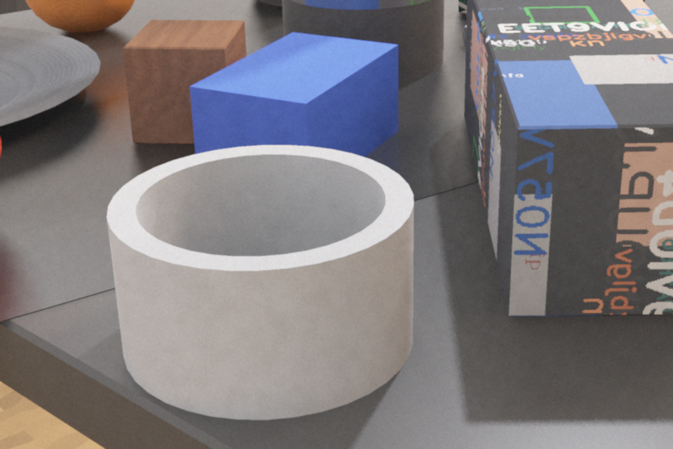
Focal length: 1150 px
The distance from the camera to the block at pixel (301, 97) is 456 mm.
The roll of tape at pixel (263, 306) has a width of 89 mm.
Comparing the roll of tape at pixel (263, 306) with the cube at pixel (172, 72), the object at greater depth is the cube.
